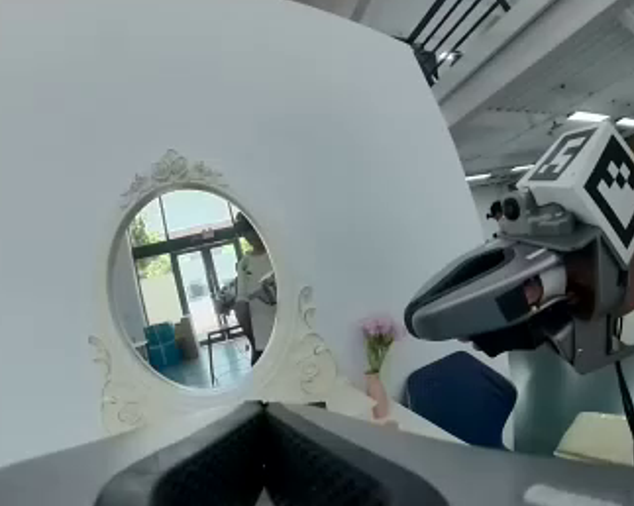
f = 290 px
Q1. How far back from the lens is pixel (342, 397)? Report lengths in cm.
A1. 76.6 centimeters.

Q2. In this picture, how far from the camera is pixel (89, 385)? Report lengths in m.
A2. 0.595 meters.

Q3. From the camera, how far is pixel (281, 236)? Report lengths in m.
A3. 0.814 meters.

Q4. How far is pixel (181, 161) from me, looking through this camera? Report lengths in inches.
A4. 28.9 inches.

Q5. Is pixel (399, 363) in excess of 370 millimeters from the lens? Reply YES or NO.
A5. YES.

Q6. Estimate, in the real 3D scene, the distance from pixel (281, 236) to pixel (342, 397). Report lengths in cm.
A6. 47.5 centimeters.

